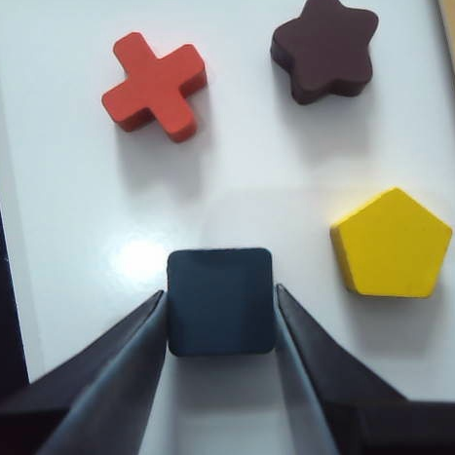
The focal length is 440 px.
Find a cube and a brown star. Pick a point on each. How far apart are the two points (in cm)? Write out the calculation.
Cube: pixel (220, 300), depth ≈ 13.2 cm
Brown star: pixel (323, 47), depth ≈ 13.9 cm
Gap across the image ≈ 8.4 cm
Depth gap = 13.9 - 13.2 = 0.7 cm
Straight-line distance = √(gap across the image² + depth gap²) = √(8.4² + 0.7²) = 8.4 cm
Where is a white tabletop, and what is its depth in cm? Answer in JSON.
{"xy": [250, 194], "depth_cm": 14.9}
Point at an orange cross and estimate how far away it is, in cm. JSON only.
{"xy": [155, 86], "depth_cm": 13.7}
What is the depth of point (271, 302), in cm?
13.3
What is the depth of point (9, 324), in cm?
18.8
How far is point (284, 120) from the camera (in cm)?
15.0
